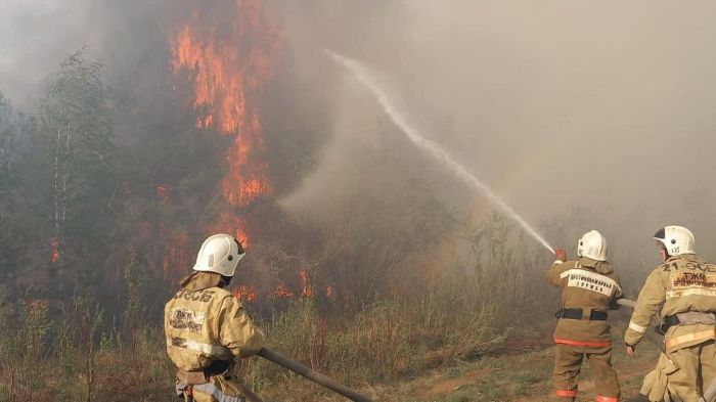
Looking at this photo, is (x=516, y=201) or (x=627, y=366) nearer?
(x=627, y=366)

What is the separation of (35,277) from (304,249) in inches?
284

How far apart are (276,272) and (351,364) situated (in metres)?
5.85

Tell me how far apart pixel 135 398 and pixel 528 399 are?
219 inches

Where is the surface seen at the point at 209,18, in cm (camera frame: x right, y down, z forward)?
(-726, -888, 2319)

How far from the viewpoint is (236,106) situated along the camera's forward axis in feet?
67.5

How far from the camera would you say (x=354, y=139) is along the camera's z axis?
2123 cm

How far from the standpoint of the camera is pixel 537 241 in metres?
16.5

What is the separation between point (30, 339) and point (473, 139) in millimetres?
22843

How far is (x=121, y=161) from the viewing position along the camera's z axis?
52.0 ft

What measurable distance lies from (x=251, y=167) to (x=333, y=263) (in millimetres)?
6132

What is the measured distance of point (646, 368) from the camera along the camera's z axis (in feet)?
28.2

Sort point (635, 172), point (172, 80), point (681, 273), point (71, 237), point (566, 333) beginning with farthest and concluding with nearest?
point (635, 172), point (172, 80), point (71, 237), point (566, 333), point (681, 273)

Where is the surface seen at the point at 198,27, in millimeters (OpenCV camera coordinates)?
(-7567, -8273, 22625)

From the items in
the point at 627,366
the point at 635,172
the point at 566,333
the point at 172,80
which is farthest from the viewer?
the point at 635,172

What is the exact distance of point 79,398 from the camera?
6234 mm

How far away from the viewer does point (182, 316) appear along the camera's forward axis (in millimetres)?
3451

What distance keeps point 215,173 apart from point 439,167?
959 centimetres

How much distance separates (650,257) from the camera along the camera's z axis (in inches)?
810

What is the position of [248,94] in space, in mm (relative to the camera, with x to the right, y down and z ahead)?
(-4935, -4775, 21344)

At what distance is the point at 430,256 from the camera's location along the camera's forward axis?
15.6 metres

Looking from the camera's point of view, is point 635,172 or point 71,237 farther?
point 635,172

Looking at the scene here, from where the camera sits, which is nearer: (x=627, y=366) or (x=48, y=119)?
(x=627, y=366)
